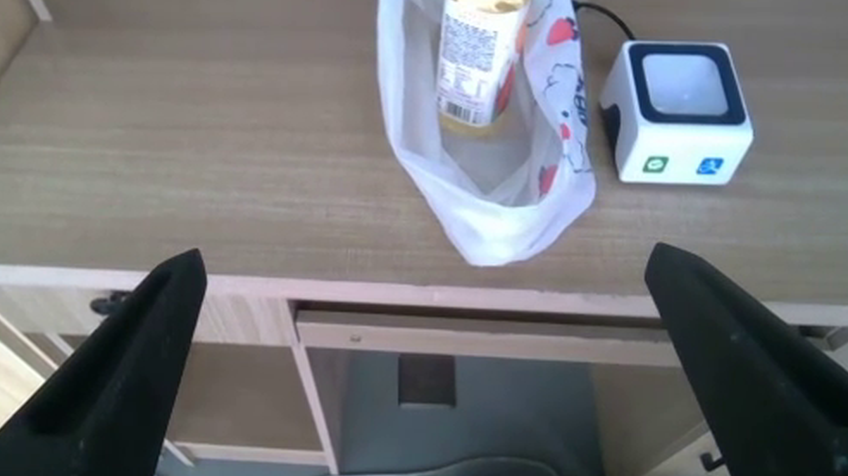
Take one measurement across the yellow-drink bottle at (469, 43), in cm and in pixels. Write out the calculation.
Physical size ≈ 6.7 cm
Edge pixels: (440, 39), (519, 52)
Size in the image = √((519 − 440)² + (52 − 39)²) = 80 px
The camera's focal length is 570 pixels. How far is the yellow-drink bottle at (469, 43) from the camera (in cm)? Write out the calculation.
Distance from the camera = focal length × physical size / size in the image = 570 × 6.7 / 80 = 47.7 cm
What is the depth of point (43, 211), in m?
0.493
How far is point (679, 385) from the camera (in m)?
0.827
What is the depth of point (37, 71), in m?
0.596
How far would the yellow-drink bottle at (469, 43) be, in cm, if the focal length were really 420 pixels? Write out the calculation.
Distance from the camera = focal length × physical size / size in the image = 420 × 6.7 / 80 = 35.2 cm
